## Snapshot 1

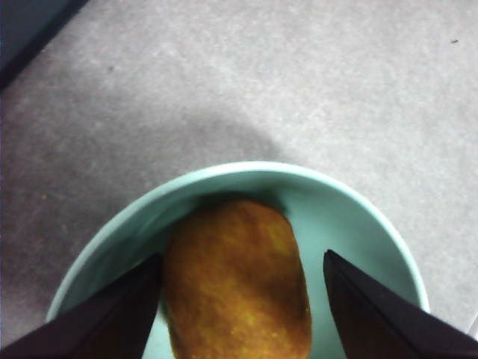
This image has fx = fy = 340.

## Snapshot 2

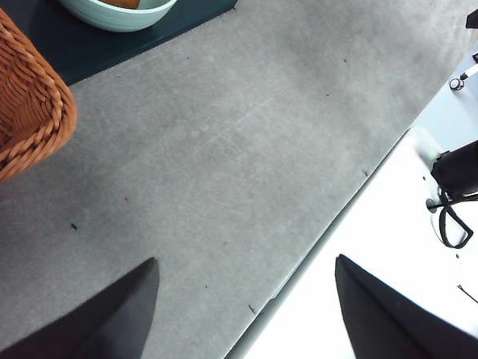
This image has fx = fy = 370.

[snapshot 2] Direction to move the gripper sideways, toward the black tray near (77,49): left.
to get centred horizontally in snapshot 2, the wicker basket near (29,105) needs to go right.
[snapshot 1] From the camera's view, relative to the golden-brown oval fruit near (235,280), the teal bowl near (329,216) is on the right.
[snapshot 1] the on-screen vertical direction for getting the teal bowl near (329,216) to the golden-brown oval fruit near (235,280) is down
